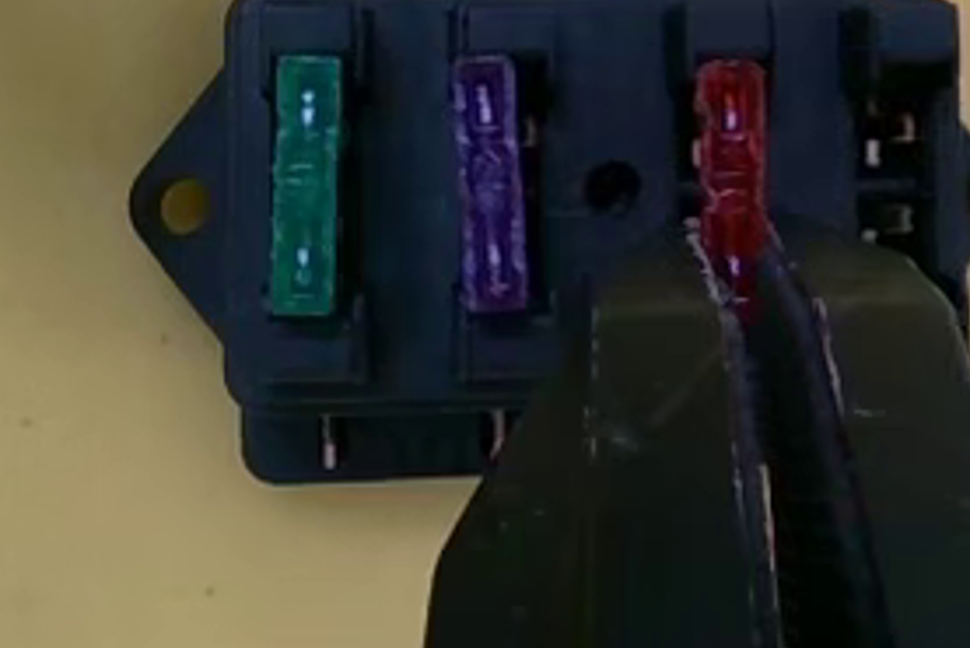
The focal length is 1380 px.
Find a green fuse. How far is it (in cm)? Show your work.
Pixel: (309, 85)
Endpoints: (301, 317), (310, 58)
Size in pixels = √((310 - 301)² + (317 - 58)²) = 259 px
Actual size ≈ 2.1 cm
Depth = focal length × actual size / size in pixels = 1380 × 2.1 / 259 = 11.2 cm
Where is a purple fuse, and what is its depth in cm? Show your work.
Pixel: (495, 271)
Endpoints: (483, 56), (497, 312)
Size in pixels = √((497 - 483)² + (312 - 56)²) = 256 px
Actual size ≈ 2.1 cm
Depth = focal length × actual size / size in pixels = 1380 × 2.1 / 256 = 11.3 cm
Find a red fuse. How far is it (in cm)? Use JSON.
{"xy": [730, 85], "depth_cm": 11.2}
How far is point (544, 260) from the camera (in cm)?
11.6
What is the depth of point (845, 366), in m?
0.073
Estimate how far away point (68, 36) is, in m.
0.130
